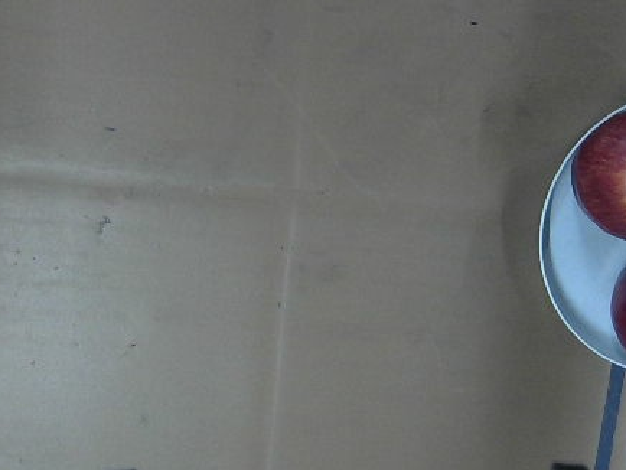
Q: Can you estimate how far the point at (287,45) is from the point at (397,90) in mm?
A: 75
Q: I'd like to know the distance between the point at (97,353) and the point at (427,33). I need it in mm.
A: 297
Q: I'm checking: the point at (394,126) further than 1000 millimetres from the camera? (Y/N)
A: N
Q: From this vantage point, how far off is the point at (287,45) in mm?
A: 423
